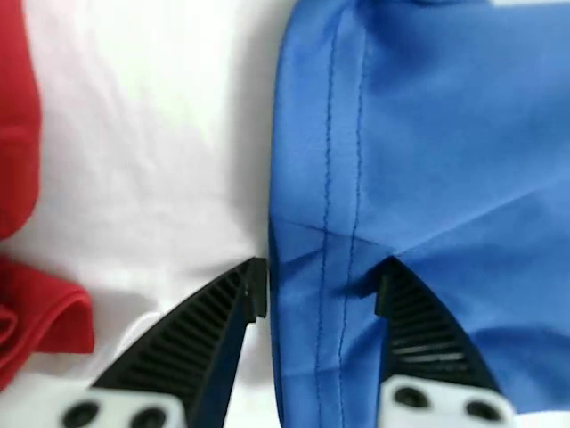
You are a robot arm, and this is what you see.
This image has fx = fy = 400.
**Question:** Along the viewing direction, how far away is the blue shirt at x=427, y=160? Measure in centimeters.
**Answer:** It's about 10.2 cm away.

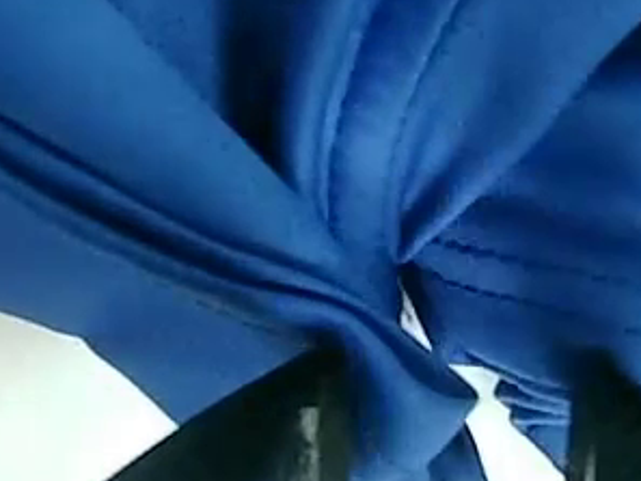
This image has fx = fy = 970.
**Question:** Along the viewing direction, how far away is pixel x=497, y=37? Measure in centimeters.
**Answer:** It's about 11.8 cm away.

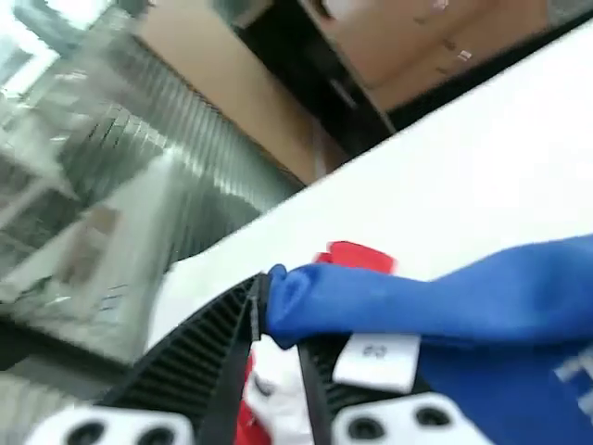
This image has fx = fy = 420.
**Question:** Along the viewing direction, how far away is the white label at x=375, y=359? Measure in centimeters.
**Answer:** It's about 9.0 cm away.

